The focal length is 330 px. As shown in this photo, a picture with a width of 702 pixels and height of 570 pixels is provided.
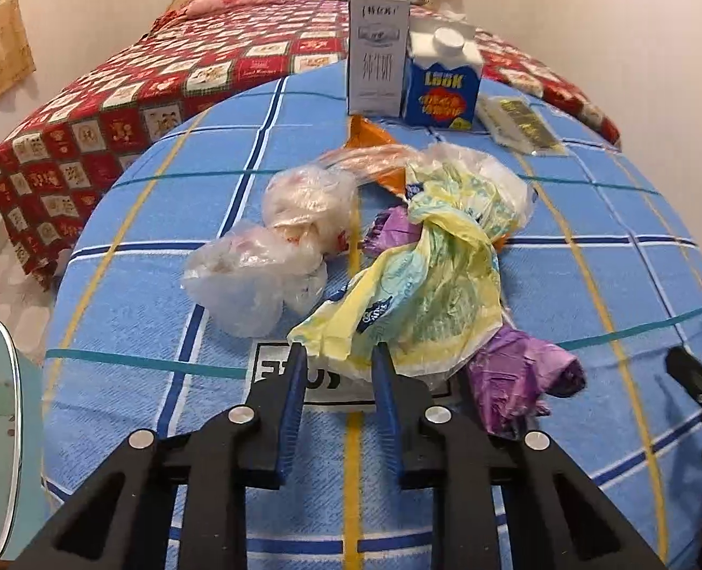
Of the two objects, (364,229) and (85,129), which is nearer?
(364,229)

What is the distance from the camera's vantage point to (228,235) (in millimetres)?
137

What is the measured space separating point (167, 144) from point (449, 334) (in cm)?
29.6

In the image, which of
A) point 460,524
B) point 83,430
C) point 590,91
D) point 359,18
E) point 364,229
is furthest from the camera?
point 590,91

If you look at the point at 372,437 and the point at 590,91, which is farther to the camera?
the point at 590,91

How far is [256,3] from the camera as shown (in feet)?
4.330

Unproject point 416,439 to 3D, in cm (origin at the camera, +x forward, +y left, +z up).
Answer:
(7.4, -1.6, -3.8)

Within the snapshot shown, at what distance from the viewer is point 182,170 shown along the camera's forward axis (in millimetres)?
234

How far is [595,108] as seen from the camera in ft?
1.672

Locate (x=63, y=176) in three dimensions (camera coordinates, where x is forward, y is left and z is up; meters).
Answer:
(0.545, 0.698, 0.257)

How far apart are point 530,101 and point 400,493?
45.3cm

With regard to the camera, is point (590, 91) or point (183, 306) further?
point (590, 91)

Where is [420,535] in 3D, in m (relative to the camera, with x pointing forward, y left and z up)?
(0.099, -0.028, -0.097)

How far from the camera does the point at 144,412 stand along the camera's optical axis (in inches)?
4.72

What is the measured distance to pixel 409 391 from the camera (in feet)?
0.300

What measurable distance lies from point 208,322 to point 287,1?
2.245m

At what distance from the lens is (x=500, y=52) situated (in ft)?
1.947

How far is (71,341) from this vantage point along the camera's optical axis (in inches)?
5.31

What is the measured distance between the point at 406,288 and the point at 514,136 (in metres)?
0.276

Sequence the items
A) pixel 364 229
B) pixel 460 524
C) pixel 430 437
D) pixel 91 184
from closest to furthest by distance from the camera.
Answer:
pixel 460 524
pixel 430 437
pixel 364 229
pixel 91 184

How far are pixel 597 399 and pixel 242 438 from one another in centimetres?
17.2

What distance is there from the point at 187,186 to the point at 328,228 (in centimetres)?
13.3

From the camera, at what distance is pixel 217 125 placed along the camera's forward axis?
0.281 meters
